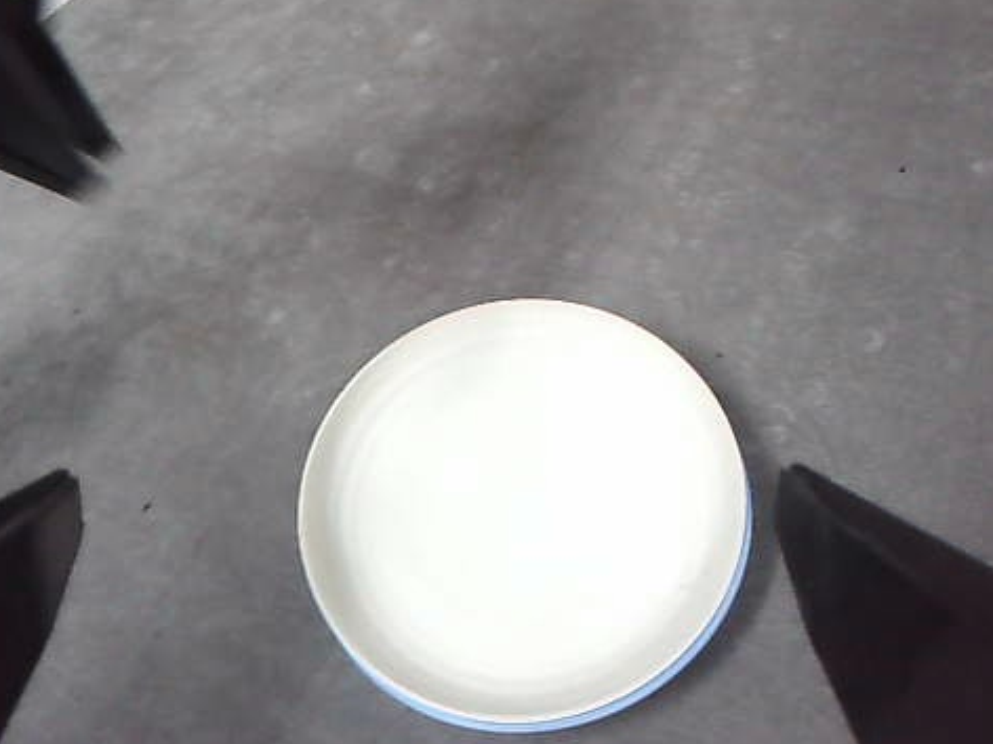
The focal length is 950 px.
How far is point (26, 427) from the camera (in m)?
0.57
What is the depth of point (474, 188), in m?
0.62
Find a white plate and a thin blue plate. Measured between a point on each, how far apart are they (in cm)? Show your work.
White plate: pixel (520, 505), depth ≈ 45.3 cm
Thin blue plate: pixel (726, 604), depth ≈ 38.6 cm
Gap in the image plane ≈ 8.0 cm
Depth gap = 45.3 - 38.6 = 6.7 cm
Distance = sqrt(gap in the image plane^2 + depth gap^2) = sqrt(8.0^2 + 6.7^2) = 10.4 cm
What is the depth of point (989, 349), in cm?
45.3
